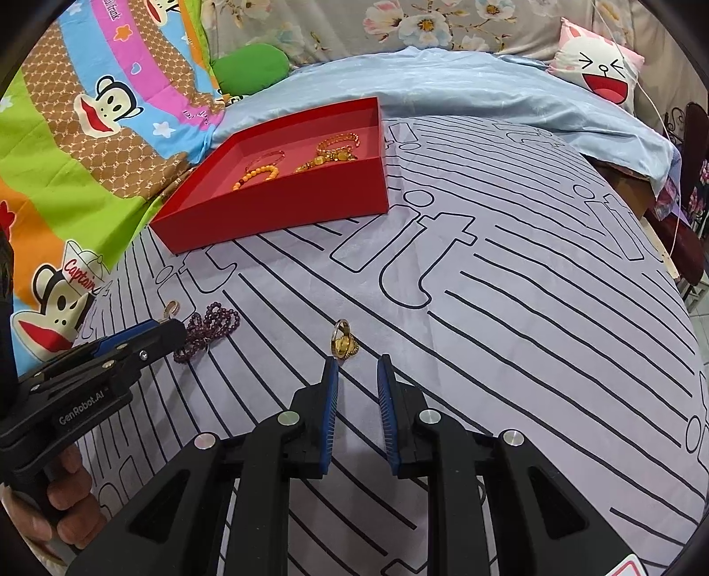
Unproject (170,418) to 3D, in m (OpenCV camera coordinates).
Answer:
(-0.128, 0.083, 0.144)

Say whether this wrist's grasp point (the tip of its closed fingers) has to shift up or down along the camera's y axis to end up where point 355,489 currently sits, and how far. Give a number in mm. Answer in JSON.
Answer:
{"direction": "down", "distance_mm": 53}

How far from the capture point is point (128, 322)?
0.213 m

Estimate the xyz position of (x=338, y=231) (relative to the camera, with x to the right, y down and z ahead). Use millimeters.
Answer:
(-14, -53, 213)

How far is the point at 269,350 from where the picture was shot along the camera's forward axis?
0.162 metres

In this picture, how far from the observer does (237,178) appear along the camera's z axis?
340 millimetres

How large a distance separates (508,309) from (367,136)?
0.304 metres

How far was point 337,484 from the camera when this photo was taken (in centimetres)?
10.9

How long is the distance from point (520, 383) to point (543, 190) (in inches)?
7.39

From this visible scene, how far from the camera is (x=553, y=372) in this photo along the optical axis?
11.4 cm

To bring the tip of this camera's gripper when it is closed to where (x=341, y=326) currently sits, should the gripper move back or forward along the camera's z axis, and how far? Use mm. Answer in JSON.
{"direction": "forward", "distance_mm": 29}

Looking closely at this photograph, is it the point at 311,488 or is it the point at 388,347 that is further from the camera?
the point at 388,347

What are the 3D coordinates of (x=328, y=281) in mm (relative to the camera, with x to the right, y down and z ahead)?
(-19, -11, 185)

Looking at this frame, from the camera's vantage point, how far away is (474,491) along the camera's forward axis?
49mm

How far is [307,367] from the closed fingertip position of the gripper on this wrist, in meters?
0.036

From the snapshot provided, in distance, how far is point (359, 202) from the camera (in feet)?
0.672

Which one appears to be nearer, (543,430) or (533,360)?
(543,430)

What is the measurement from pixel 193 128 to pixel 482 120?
64.0 cm

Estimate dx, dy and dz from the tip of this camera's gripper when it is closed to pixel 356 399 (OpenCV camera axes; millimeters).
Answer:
(-1, 15, 4)

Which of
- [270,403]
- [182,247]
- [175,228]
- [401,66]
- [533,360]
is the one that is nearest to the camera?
[533,360]

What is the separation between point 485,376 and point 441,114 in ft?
1.581

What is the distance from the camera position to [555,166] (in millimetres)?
220

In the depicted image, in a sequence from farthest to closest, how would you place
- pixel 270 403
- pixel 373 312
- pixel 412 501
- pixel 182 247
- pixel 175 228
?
pixel 182 247 > pixel 175 228 > pixel 373 312 > pixel 270 403 > pixel 412 501

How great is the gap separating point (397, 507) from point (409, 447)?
0.183 feet

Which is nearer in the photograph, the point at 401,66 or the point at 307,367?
the point at 307,367

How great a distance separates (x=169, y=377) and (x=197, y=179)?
260 millimetres

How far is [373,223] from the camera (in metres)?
0.209
